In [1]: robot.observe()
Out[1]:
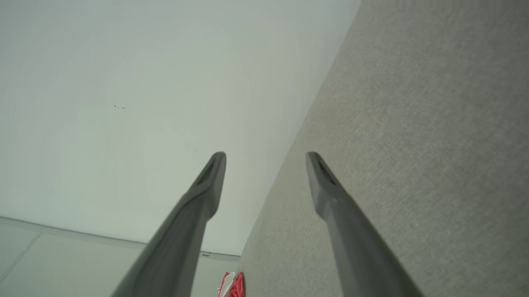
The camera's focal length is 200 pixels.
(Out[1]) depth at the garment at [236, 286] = 53.4 centimeters.
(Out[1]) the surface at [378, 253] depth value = 5.8 centimeters.
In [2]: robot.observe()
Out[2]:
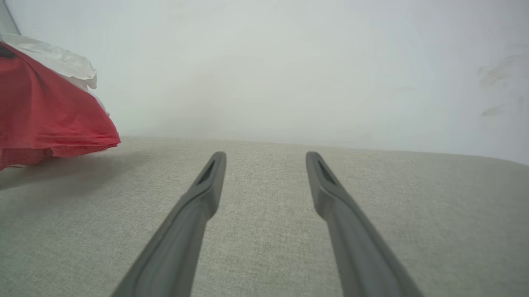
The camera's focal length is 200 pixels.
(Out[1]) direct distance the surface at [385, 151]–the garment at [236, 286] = 54.2 centimeters.
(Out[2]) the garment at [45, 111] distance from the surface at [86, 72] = 6.8 centimeters.
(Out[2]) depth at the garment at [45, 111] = 23.3 centimeters.
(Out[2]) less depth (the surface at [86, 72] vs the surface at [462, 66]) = The surface at [86, 72].
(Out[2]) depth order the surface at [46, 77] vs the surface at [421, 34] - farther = The surface at [421, 34].
